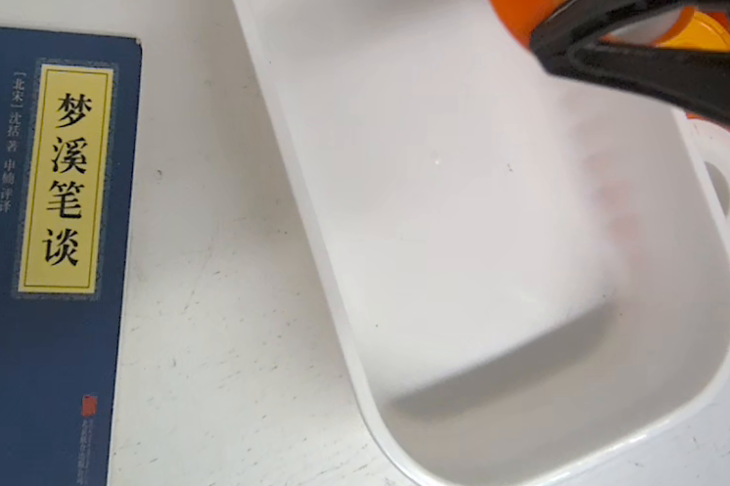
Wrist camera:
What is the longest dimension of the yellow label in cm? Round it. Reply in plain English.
Taking its longest dimension, the yellow label measures about 9 centimetres.
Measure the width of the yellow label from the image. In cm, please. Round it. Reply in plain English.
Width-wise, the yellow label comes in at 3 centimetres.
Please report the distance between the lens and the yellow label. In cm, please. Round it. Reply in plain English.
The estimated depth of the yellow label from the camera is 28 centimetres.
